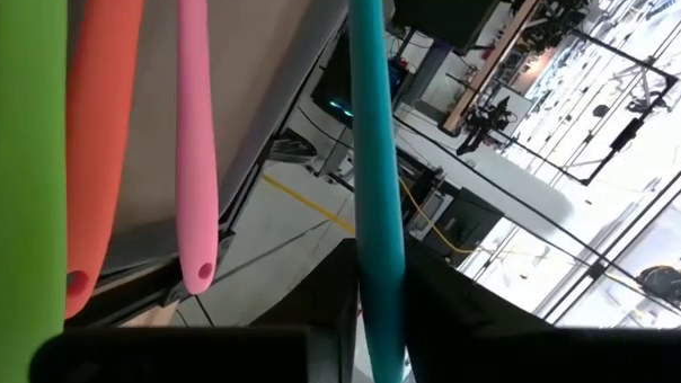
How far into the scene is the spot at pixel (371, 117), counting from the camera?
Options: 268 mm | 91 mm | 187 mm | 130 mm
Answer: 91 mm
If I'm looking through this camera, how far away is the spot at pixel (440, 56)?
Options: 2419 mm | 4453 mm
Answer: 2419 mm
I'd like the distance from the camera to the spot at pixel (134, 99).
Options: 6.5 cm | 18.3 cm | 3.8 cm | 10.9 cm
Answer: 18.3 cm
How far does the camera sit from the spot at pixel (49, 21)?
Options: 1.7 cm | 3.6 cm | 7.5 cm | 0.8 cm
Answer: 7.5 cm
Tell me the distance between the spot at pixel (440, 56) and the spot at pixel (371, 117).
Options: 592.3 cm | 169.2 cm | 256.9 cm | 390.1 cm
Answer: 256.9 cm
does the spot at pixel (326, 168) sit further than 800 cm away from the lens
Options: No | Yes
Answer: No
